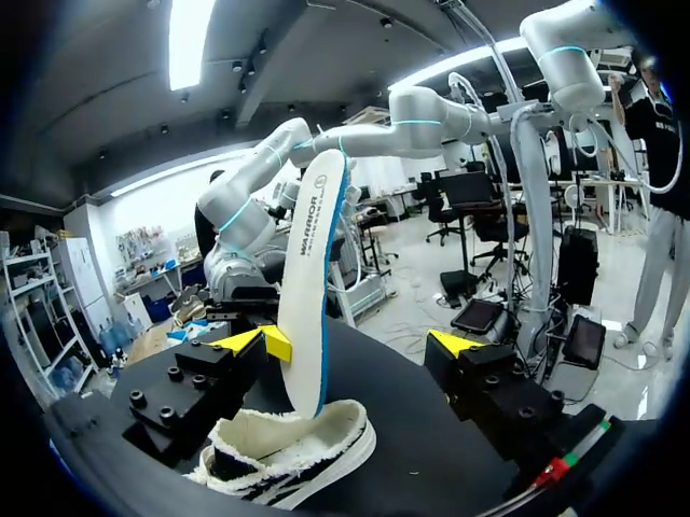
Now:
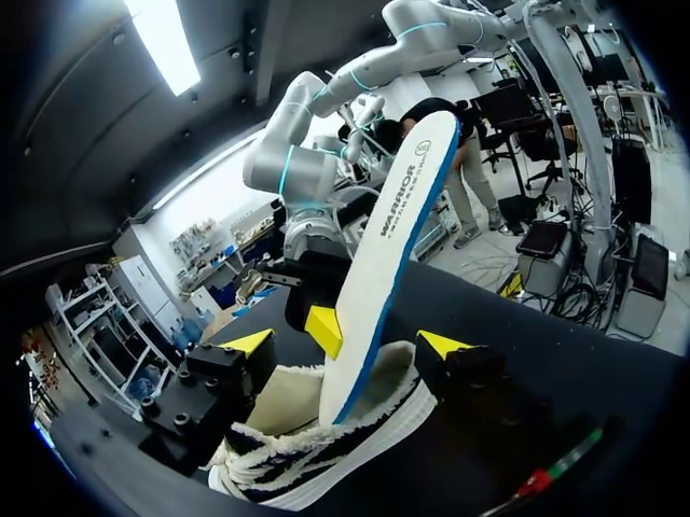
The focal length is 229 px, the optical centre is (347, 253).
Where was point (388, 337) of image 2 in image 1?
[331, 395]
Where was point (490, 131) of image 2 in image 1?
[446, 206]
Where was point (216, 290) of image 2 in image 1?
[149, 300]
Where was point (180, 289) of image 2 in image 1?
[116, 288]
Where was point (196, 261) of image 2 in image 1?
[137, 264]
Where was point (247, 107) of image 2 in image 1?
[227, 124]
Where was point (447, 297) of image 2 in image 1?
[386, 368]
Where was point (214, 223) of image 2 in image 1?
[162, 231]
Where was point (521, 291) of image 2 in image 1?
hidden
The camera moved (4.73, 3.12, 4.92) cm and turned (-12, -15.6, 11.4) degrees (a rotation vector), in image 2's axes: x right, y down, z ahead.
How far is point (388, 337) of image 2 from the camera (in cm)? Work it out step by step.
Same point in image 1: (331, 395)
Lens distortion: too large to triangulate
Depth ≈ 26.4 cm
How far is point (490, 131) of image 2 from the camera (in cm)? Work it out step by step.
Same point in image 1: (446, 206)
Lens distortion: too large to triangulate
Depth ≈ 277.8 cm
